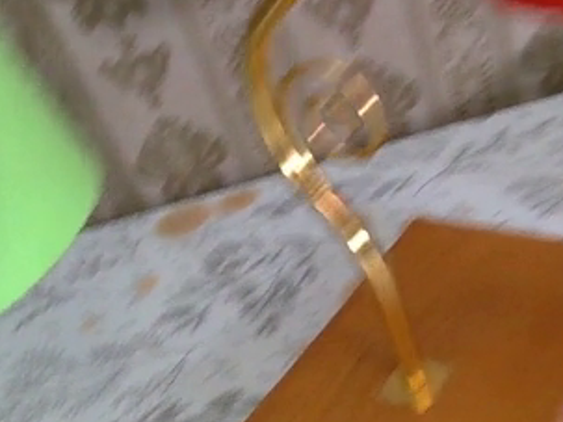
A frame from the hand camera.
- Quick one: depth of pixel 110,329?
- Roughly 43.4 centimetres.
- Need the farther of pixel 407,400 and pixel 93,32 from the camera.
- Pixel 93,32.
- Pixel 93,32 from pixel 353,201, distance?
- Roughly 20.3 centimetres.
